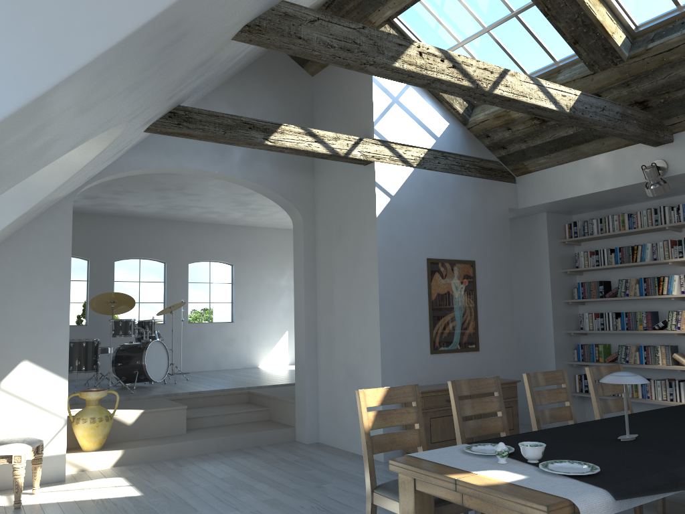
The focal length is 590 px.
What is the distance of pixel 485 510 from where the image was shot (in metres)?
2.42

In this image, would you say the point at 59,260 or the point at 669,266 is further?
the point at 669,266

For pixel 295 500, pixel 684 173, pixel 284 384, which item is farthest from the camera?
pixel 284 384

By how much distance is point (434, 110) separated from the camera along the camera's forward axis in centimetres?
684

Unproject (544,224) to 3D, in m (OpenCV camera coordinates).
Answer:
(2.64, -0.42, 7.75)

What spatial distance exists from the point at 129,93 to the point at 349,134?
4.19m

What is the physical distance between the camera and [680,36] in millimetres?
4944

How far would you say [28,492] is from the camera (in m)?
5.16

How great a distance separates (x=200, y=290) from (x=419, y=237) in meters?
6.54

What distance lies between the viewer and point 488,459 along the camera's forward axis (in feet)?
9.33

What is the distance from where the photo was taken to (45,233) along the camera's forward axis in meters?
5.65

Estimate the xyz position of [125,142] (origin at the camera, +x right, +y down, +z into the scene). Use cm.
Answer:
(-180, -95, 493)

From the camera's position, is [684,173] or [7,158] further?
[684,173]

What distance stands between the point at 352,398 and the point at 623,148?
3.95m

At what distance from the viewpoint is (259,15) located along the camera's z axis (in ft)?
11.3

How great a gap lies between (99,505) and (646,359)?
5.96 meters

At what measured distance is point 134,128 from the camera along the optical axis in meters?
4.40

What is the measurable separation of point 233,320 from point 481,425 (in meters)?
8.65

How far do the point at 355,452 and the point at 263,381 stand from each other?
3139mm

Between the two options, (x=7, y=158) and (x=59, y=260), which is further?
(x=59, y=260)

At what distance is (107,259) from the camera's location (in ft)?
35.6

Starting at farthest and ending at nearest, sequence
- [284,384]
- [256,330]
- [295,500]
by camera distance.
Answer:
1. [256,330]
2. [284,384]
3. [295,500]

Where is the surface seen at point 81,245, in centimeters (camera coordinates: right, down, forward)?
(-468, -21, 1063)
